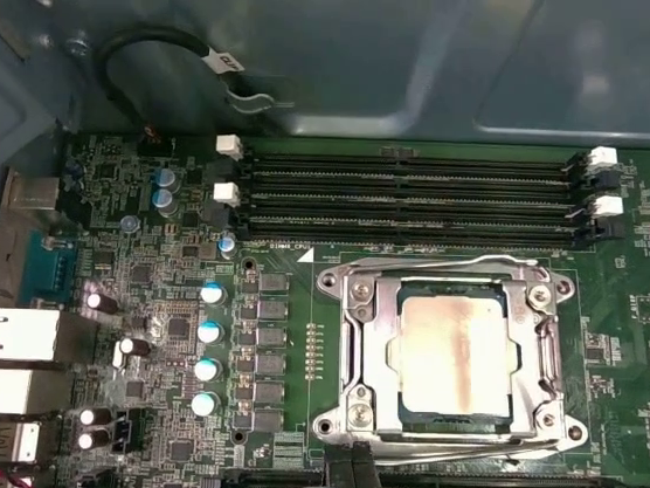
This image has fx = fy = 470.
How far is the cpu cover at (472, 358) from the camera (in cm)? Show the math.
Actual size ~ 8.3 cm
Edge pixels: (341, 363), (560, 356)
Apparent size = sqrt((560 - 341)**2 + (363 - 356)**2) = 219 px
Distance = focal length * actual size / apparent size = 470 * 8.3 / 219 = 17.8 cm
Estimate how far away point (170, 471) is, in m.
0.17
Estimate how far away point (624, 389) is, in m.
0.18
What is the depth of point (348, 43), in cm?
15.0
